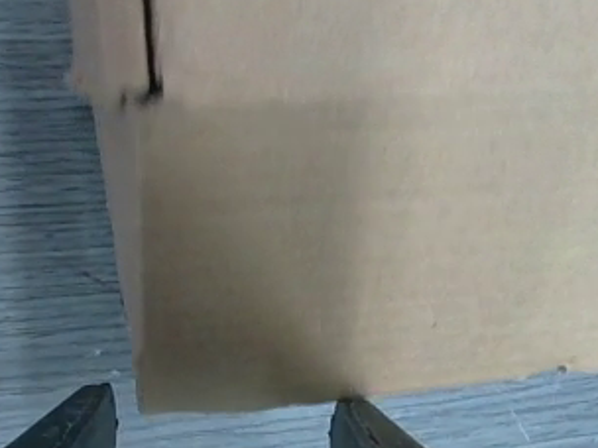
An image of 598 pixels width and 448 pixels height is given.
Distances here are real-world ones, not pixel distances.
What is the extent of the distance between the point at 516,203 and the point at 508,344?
0.028m

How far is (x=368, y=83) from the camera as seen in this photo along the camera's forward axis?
0.120 meters

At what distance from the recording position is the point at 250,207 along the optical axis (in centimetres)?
12.4

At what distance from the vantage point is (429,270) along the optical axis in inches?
5.33

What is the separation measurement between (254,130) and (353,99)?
1.6 cm

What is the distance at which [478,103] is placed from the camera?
0.124 metres

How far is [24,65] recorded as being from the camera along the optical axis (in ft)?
0.483

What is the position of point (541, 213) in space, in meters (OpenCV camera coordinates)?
(0.041, -0.001, 0.135)

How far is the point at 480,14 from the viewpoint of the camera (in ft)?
0.388

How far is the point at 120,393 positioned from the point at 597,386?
0.134m

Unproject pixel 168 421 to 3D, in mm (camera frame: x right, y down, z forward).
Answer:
(-31, 46, 175)

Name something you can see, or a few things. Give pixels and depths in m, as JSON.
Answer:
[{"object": "box", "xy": [463, 112], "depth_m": 0.125}]

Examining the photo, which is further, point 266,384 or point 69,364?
point 69,364

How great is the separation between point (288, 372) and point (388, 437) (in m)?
0.029

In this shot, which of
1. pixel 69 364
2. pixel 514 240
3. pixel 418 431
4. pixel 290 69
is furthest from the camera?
pixel 418 431

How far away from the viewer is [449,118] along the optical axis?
125mm

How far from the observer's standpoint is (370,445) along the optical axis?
11.1cm
